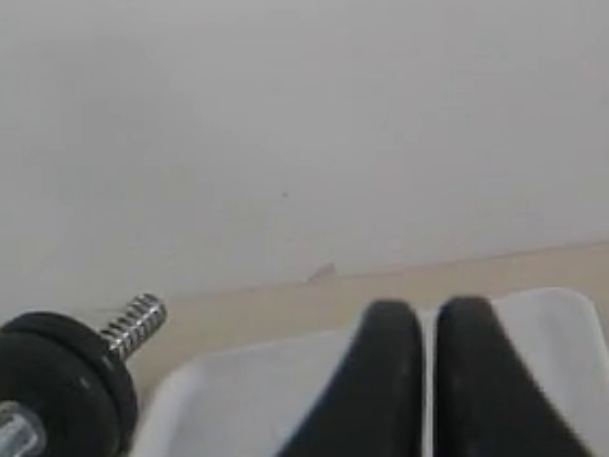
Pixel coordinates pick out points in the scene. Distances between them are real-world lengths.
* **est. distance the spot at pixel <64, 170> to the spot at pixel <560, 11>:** 36 cm
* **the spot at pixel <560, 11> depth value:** 64 cm
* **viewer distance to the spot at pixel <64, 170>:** 78 cm
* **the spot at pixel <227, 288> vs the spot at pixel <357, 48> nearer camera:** the spot at pixel <357, 48>
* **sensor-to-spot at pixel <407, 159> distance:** 71 cm
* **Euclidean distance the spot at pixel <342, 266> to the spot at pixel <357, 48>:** 16 cm
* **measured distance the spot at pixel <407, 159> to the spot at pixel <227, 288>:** 17 cm
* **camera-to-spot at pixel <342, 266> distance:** 76 cm
